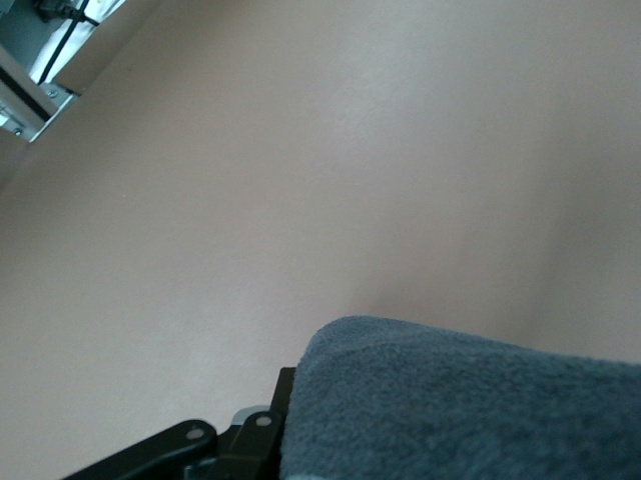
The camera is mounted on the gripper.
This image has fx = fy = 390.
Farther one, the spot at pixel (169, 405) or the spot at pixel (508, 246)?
The spot at pixel (508, 246)
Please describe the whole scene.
A soft, blue-grey fabric item fills the lower right, next to black jointed parts that look like part of a gripper. Behind them is a plain beige surface with a slight sheen. In the top left corner there are metal frame pieces and a black cable.
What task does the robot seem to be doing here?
Possibly handling a cloth
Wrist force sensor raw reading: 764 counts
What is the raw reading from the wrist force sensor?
The wrist force sensor reads 764 counts.
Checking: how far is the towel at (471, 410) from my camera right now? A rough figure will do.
84 millimetres
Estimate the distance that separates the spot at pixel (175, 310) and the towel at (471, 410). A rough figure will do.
362 millimetres
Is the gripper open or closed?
Can't tell; it's mostly out of view
